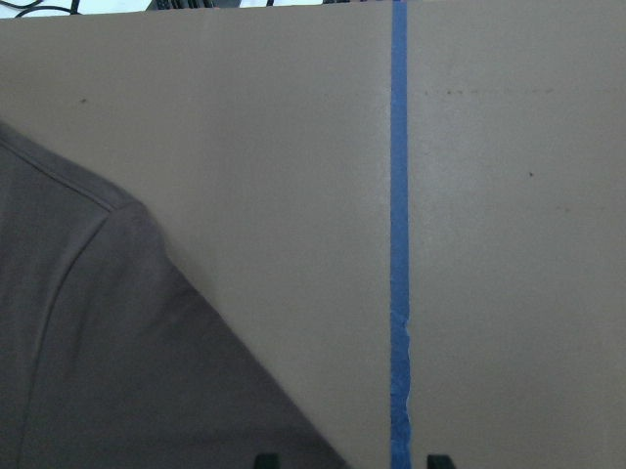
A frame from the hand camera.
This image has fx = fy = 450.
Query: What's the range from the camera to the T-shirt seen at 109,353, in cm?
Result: Around 25.0 cm.
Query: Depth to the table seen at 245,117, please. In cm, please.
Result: Around 29.8 cm.
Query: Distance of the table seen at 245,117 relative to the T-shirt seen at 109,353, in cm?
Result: Around 16.5 cm.
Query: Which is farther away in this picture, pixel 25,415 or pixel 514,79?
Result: Pixel 514,79.
